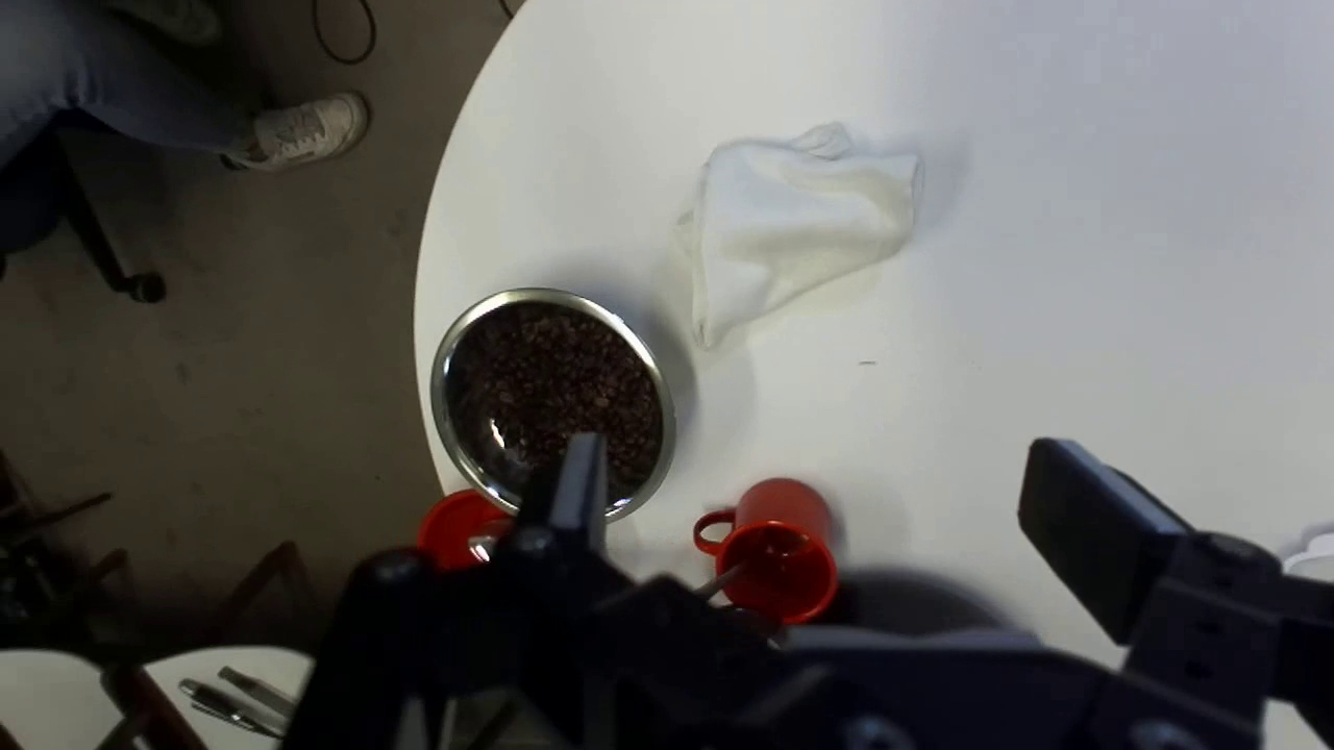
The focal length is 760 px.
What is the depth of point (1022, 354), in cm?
57.0
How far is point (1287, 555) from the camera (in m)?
0.58
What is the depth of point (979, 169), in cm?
53.2
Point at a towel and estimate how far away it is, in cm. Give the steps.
Position in the image: (798, 211)
Edge pixels: (690, 259), (896, 155)
Apparent span = √((896 − 690)² + (259 − 155)²) = 231 px
Real span ≈ 15.5 cm
Distance from the camera = focal length × real span ÷ apparent span = 760 × 15.5 ÷ 231 = 51.0 cm
